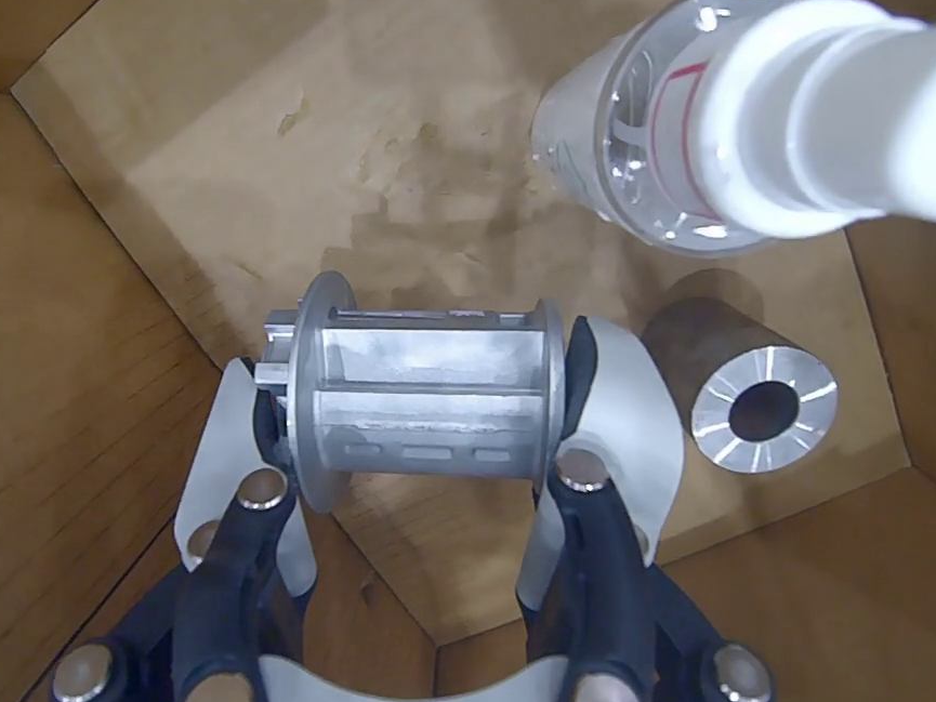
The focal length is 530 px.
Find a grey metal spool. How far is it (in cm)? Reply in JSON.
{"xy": [433, 367], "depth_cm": 10.5}
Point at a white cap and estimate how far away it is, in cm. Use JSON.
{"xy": [734, 119], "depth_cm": 6.1}
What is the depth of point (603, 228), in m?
0.18
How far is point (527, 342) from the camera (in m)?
0.10
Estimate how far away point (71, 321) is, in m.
0.16
